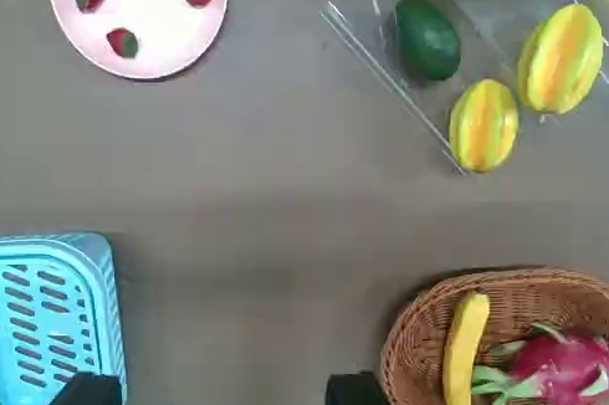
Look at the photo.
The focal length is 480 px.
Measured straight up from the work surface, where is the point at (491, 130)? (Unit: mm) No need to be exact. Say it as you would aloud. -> ninety-three millimetres
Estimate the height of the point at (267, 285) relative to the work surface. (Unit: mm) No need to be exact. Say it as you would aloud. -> zero millimetres
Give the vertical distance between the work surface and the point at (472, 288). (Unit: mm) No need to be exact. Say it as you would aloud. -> fifty millimetres
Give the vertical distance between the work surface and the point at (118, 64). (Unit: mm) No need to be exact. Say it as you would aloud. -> seventeen millimetres
